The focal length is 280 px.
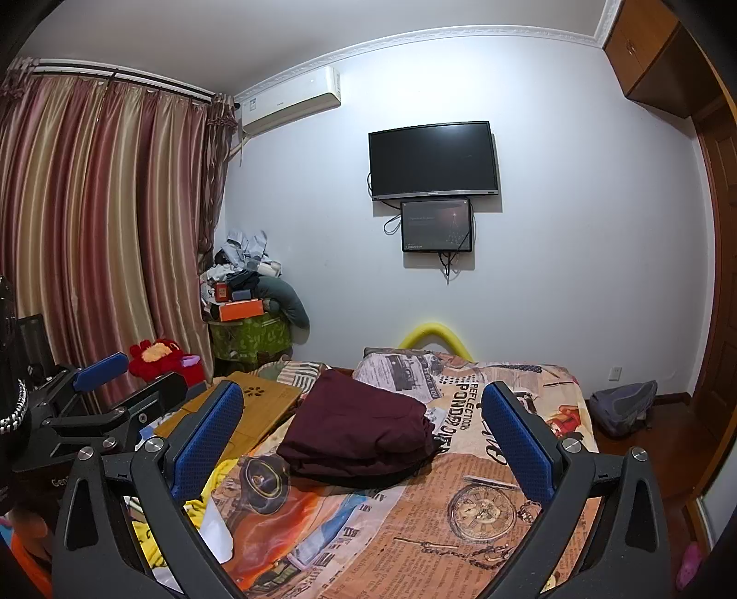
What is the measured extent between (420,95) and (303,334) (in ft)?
5.963

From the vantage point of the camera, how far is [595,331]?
1.227m

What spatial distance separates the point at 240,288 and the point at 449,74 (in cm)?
188.9

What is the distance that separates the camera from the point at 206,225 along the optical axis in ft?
6.317

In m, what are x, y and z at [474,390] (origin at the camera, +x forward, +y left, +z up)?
(0.762, -0.338, -0.253)

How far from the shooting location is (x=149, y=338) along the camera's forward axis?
4.578 ft

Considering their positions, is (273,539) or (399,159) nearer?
(273,539)

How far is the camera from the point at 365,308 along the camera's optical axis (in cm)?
179.4

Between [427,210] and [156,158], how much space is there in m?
1.828

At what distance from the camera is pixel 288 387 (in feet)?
3.443

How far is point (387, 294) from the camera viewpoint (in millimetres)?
1719

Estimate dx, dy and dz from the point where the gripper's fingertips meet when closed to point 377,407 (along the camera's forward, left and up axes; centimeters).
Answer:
(41.4, -3.3, -16.9)

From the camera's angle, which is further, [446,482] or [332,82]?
[332,82]

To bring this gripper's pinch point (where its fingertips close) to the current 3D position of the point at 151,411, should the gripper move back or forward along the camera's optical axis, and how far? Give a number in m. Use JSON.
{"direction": "back", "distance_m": 0.027}

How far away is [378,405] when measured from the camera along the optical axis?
1.792 ft

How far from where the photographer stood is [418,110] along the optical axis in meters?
1.399

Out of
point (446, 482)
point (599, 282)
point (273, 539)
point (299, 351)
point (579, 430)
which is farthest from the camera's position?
point (299, 351)

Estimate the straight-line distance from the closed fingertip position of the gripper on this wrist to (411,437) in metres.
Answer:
0.370

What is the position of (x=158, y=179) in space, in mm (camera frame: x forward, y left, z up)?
(1427, 1372, 852)

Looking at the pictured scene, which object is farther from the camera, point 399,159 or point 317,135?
point 317,135

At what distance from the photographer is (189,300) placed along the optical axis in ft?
5.467

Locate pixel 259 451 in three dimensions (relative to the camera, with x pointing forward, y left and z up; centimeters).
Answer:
(59.2, 24.4, -35.7)

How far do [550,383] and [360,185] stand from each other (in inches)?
58.01

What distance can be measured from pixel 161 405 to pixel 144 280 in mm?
1854

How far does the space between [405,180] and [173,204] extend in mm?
1545

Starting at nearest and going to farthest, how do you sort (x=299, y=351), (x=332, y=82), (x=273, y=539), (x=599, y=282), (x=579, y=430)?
(x=273, y=539)
(x=579, y=430)
(x=599, y=282)
(x=332, y=82)
(x=299, y=351)

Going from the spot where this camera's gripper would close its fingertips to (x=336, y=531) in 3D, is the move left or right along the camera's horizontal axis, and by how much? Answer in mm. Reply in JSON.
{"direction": "left", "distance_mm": 39}
